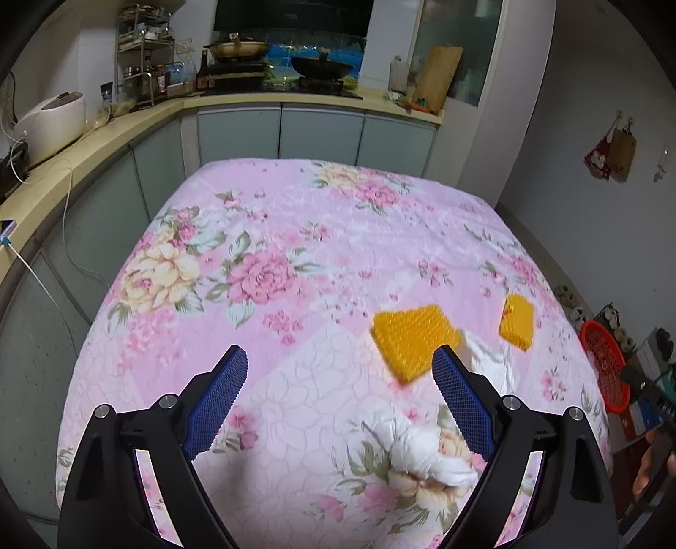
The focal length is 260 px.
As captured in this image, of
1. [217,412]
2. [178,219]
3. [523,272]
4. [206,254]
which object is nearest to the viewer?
[217,412]

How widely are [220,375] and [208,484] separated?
13.0 centimetres

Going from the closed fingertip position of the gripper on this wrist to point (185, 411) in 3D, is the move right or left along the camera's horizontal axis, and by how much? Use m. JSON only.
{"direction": "left", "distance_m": 0.047}

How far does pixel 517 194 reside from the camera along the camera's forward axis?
77.76 inches

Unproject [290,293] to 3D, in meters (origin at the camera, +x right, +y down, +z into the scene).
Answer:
(-0.049, 0.014, 0.266)

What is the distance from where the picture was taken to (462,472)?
138mm

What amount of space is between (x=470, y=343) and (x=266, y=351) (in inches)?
7.31

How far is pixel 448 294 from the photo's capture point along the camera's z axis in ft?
0.984

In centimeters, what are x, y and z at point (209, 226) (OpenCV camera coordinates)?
(-17.2, -7.2, 31.5)

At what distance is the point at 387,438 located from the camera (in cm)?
17.5

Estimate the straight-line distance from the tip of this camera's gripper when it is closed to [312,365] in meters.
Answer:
0.094

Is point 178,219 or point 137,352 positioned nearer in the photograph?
point 137,352

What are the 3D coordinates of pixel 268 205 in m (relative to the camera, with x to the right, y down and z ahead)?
(-0.102, -0.112, 0.368)

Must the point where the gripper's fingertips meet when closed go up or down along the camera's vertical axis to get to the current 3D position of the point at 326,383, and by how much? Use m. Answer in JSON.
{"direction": "down", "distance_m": 0.050}

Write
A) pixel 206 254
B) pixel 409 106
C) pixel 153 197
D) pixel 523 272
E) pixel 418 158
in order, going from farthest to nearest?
pixel 418 158 > pixel 409 106 > pixel 153 197 > pixel 523 272 > pixel 206 254

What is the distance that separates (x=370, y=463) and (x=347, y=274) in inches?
7.90

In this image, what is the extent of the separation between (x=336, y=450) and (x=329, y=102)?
1158mm

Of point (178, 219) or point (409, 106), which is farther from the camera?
point (409, 106)

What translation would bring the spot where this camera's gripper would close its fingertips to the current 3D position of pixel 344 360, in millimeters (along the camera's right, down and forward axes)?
(7, 35, 92)

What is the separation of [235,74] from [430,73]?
3.137 ft

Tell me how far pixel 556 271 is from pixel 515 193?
2.846 ft

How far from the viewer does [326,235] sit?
342mm

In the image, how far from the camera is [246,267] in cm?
28.1

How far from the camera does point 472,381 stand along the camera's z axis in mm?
79

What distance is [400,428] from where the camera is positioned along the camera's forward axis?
0.597 feet

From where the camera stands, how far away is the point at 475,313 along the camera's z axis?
284 mm

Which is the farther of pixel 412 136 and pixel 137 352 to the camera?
pixel 412 136
